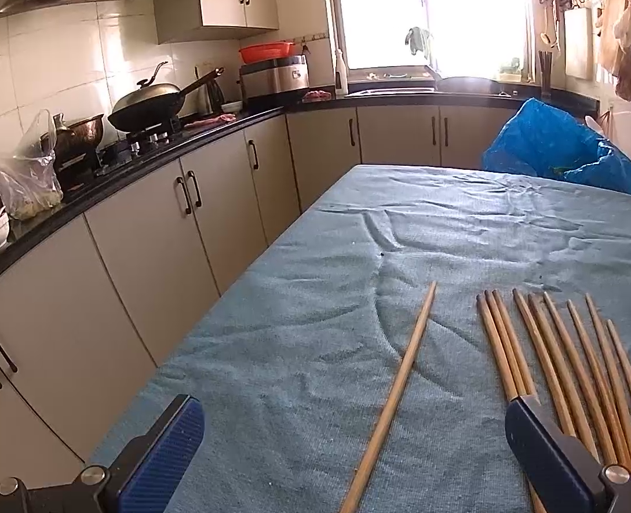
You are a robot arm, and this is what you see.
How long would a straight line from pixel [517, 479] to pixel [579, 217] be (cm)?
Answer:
41.7 cm
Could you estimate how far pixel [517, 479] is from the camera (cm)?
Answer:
14.4 cm
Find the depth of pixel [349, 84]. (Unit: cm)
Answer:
193.3 cm
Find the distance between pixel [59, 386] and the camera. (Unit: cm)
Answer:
66.7 cm
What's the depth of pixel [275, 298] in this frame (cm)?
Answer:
33.1 cm
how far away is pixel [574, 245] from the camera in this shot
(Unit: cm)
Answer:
34.4 cm
